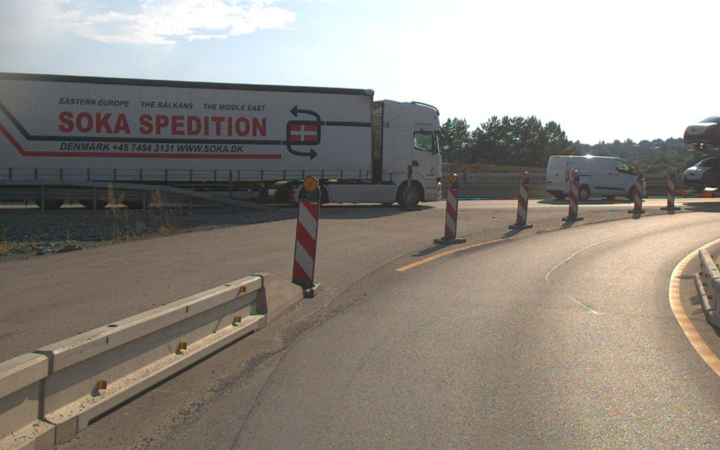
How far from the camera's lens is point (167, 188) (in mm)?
25216

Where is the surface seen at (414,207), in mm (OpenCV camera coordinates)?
(1865, -581, 29230)

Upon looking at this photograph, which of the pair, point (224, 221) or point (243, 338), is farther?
point (224, 221)

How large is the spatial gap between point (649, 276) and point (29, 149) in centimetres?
1981

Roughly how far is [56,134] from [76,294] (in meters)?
17.7

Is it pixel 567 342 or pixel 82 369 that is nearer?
pixel 82 369

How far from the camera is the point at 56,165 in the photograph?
2714 cm

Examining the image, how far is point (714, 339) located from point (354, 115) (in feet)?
73.8

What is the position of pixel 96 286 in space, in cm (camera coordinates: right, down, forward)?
(-341, 76, 1137)

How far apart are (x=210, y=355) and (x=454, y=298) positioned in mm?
4797

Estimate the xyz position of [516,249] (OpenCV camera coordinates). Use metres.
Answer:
(3.31, 0.50, 17.85)

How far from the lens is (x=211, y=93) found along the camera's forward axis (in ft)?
93.6

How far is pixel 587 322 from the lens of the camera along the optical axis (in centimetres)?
981

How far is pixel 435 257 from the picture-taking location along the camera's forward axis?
52.5 feet

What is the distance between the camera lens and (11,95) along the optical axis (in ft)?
86.9

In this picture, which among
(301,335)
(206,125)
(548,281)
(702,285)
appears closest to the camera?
(301,335)

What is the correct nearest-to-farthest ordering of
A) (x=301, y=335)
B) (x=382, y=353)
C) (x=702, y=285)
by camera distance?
(x=382, y=353) → (x=301, y=335) → (x=702, y=285)

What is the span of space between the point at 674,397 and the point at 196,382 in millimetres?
3640

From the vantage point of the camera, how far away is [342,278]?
517 inches

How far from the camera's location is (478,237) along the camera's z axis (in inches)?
794

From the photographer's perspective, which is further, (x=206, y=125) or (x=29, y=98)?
(x=206, y=125)

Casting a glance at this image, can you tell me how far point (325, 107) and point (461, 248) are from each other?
43.5 feet

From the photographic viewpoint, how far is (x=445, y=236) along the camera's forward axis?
19.1 m
